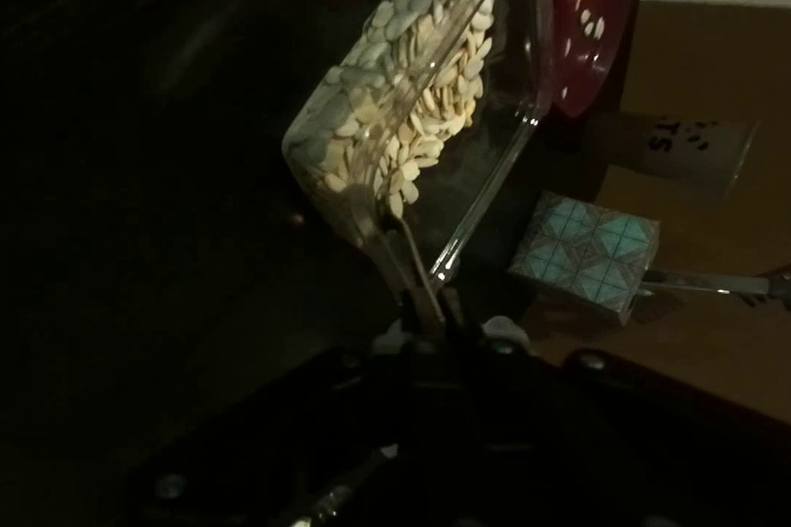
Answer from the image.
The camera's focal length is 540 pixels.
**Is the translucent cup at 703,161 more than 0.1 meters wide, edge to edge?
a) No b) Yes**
a

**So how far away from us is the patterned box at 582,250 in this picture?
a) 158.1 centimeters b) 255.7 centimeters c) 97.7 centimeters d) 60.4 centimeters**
d

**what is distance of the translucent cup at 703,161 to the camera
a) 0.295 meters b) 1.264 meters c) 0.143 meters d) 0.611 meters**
d

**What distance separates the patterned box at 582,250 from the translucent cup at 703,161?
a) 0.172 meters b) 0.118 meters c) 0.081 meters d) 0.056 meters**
a

